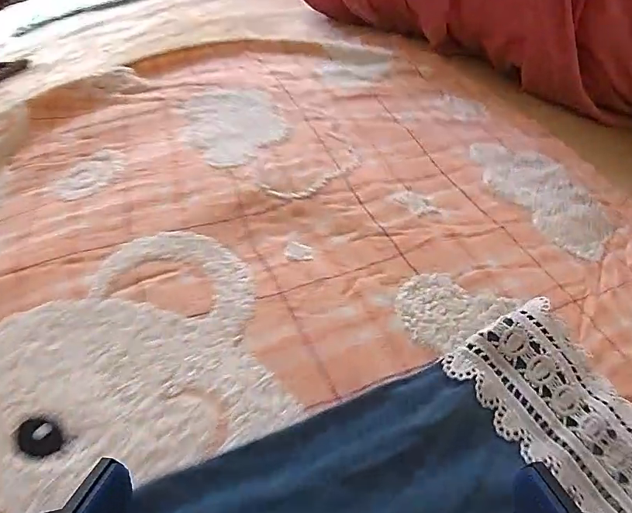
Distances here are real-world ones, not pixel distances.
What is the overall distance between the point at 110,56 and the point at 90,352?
523 millimetres

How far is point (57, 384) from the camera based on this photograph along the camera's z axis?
0.21 m

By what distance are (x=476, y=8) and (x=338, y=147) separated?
0.931ft

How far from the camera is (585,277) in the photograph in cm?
27.9

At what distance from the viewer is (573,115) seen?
48.2 centimetres

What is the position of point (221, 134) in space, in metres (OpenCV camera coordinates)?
(-0.081, -0.107, 0.399)

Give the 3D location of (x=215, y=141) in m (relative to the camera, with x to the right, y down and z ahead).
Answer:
(-0.084, -0.099, 0.391)

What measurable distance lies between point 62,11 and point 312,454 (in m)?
1.14

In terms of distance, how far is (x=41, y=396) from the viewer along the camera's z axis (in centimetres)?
20.9

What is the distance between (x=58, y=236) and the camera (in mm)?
301

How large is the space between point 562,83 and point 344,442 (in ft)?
1.54

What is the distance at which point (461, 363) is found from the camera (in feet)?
0.69

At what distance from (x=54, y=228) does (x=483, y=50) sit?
0.51m

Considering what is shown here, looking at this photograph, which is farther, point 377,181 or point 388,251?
point 377,181

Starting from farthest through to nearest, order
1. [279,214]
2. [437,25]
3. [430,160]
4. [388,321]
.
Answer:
[437,25] → [430,160] → [279,214] → [388,321]

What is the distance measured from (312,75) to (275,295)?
0.32m

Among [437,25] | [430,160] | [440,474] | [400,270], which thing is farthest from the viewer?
[437,25]

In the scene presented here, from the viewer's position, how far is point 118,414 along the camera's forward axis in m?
0.20

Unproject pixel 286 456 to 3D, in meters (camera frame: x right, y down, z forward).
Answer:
(-0.012, 0.081, 0.182)

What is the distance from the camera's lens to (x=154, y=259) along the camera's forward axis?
0.29 meters

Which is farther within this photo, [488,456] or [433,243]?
[433,243]

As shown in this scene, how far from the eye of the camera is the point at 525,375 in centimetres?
20.1

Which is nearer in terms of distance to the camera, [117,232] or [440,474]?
[440,474]
